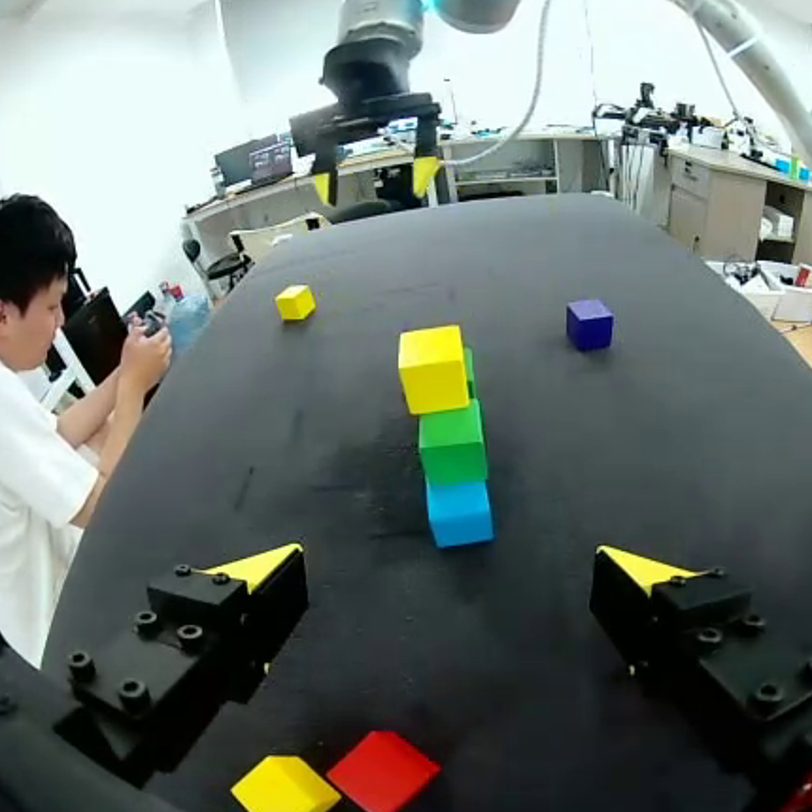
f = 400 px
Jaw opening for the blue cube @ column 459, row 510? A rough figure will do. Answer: 30 mm.
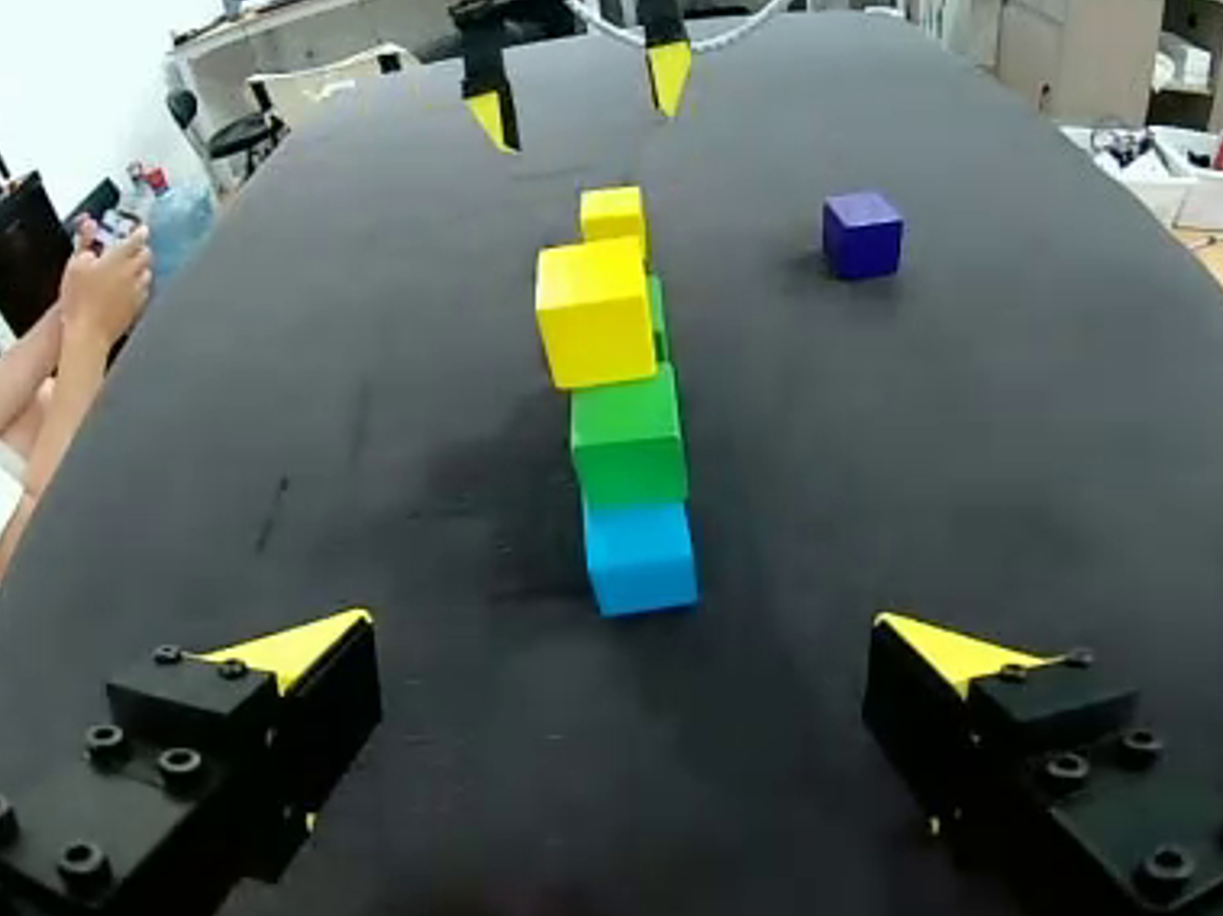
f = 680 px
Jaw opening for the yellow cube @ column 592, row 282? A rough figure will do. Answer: 30 mm.
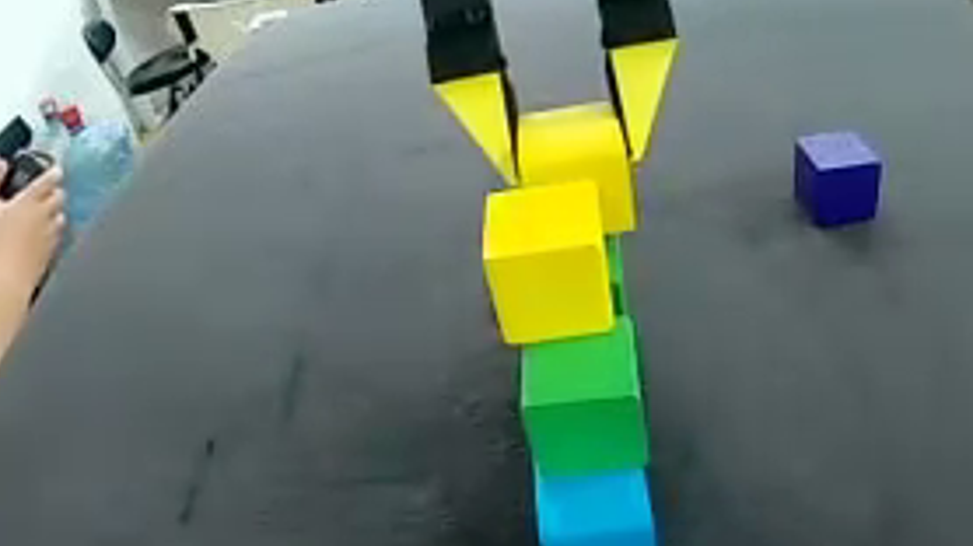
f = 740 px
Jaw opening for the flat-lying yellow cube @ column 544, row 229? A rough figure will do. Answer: 29 mm.
